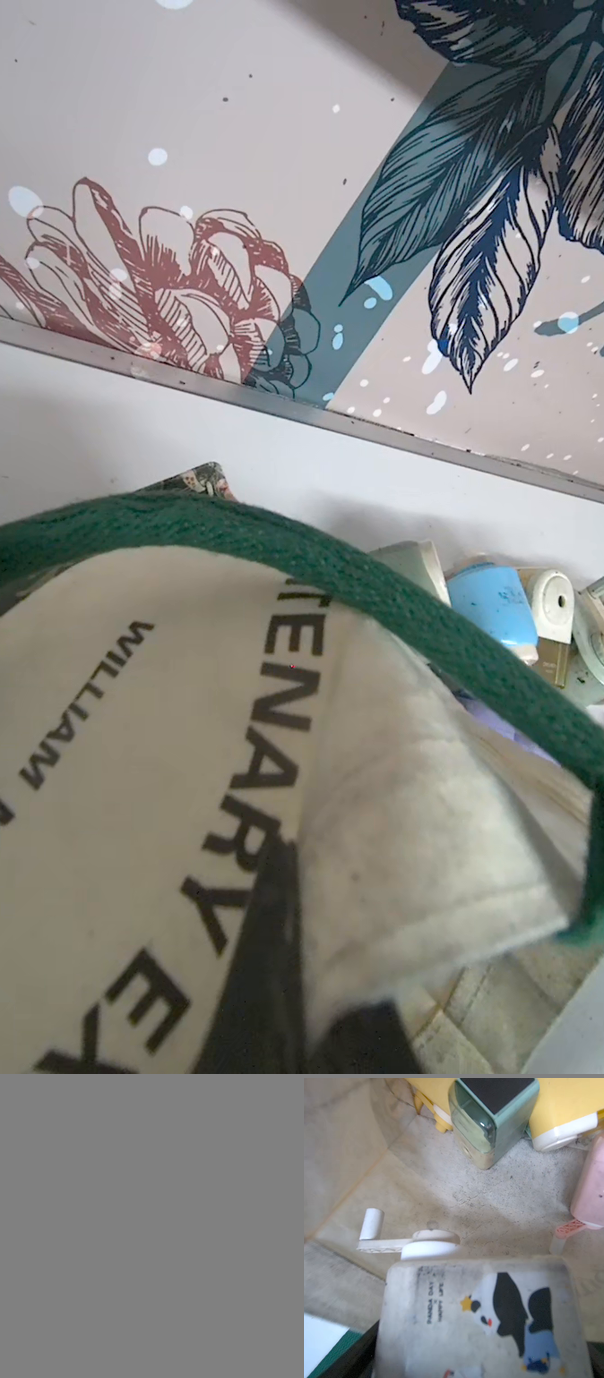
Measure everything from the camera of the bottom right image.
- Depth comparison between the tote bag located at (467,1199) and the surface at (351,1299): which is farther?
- the tote bag located at (467,1199)
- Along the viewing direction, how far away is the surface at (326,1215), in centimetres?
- about 11.1 cm
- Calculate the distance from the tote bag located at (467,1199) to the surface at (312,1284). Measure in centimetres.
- about 14.2 cm
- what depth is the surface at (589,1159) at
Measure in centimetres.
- about 12.7 cm
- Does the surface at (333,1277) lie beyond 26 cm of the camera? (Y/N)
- N
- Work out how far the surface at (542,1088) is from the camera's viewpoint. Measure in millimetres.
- about 146 mm
